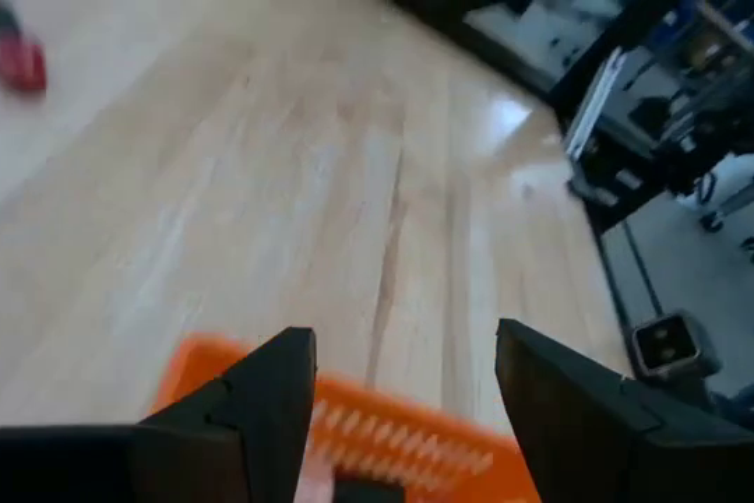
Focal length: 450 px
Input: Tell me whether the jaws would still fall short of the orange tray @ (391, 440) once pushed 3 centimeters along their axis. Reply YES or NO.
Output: YES.
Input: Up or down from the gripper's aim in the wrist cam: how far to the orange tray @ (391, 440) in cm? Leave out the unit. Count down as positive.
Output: 7.1
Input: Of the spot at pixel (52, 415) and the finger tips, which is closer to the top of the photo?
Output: The finger tips.
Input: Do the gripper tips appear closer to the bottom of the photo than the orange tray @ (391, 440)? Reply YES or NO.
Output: NO.
